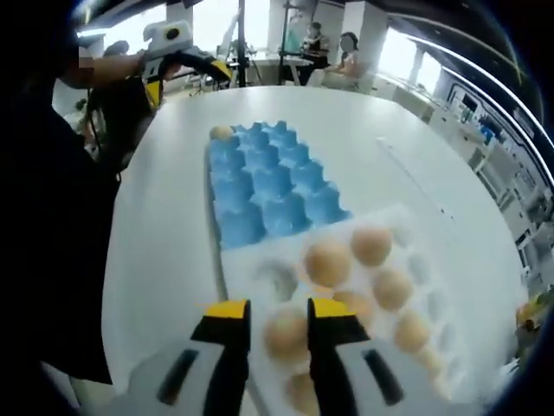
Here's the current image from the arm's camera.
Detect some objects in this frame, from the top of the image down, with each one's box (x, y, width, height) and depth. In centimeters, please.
blue egg tray: [208, 121, 143, 129]; 22.0 cm
brown egg: [209, 126, 25, 14]; 26.3 cm
white egg tray: [221, 205, 250, 210]; 14.9 cm
brown egg: [351, 228, 41, 39]; 15.3 cm
brown egg: [304, 241, 47, 47]; 14.6 cm
brown egg: [373, 269, 40, 42]; 13.0 cm
brown egg: [333, 291, 40, 36]; 12.3 cm
brown egg: [264, 309, 45, 55]; 11.8 cm

